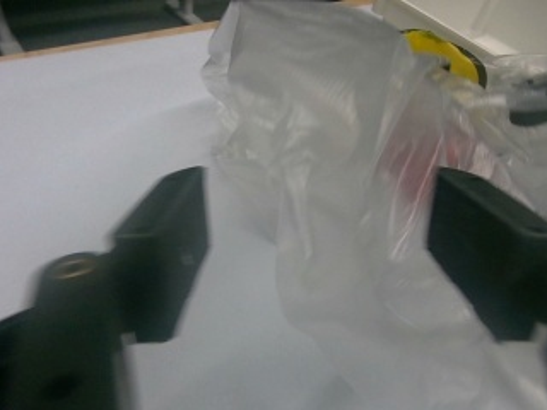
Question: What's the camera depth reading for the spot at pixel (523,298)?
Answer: 73 mm

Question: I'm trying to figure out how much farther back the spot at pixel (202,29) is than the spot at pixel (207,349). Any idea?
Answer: 231 mm

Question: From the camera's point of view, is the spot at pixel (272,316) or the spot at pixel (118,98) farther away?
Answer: The spot at pixel (118,98)

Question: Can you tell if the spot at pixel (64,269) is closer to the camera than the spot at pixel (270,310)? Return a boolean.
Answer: True

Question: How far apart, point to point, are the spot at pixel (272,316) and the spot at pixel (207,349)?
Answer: 39 mm

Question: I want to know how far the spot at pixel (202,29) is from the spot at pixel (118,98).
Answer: 162 mm

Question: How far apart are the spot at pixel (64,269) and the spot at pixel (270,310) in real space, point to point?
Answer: 154 mm

